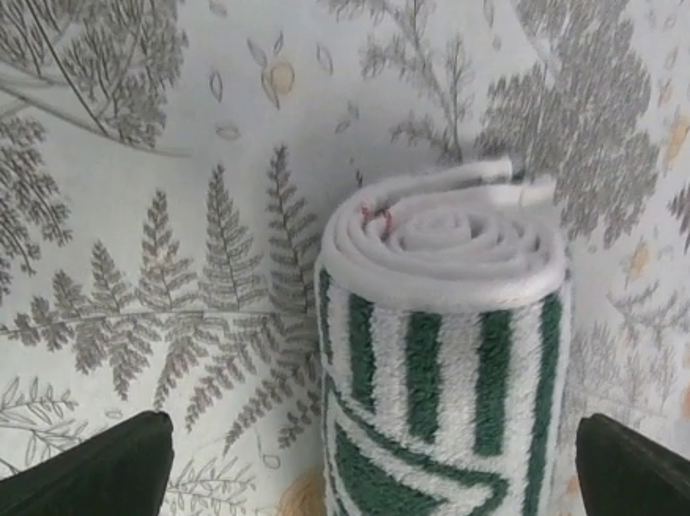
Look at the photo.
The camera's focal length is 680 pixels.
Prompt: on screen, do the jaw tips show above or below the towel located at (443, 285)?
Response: below

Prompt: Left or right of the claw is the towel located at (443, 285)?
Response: right

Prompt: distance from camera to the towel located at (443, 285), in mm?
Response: 163 mm

